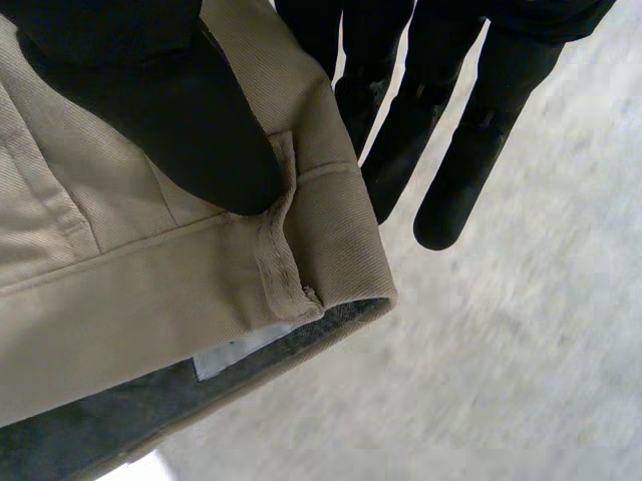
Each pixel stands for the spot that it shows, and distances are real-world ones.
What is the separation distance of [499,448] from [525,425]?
0.160 feet

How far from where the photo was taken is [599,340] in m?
0.554

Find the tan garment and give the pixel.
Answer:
(121, 252)

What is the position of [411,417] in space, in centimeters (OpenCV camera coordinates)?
(14.1, 27.0, 58.8)

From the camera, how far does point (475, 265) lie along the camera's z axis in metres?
0.624

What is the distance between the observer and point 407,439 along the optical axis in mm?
582

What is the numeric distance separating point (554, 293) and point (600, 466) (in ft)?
0.755

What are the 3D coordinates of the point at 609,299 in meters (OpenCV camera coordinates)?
(0.421, 0.089, 0.564)

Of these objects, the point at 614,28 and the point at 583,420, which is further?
the point at 614,28

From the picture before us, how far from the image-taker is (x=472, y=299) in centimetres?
61.1

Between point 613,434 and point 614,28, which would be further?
point 614,28

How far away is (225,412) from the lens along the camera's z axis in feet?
2.181

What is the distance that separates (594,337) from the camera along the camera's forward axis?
556mm

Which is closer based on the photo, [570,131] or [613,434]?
[613,434]

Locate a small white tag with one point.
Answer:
(229, 357)

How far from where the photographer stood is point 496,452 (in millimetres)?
549

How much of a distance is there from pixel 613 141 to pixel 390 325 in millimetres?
458

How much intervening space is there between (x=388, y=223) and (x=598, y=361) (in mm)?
360

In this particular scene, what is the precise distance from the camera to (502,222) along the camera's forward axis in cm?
63.1
